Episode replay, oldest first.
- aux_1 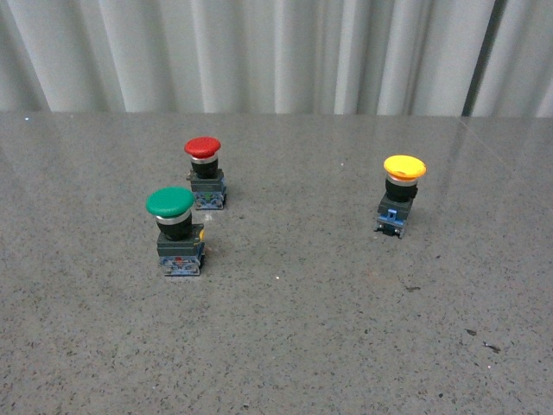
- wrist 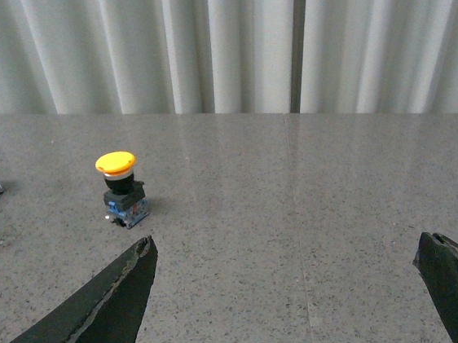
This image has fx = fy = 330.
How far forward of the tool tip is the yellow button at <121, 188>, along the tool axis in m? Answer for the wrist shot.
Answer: 0.201m
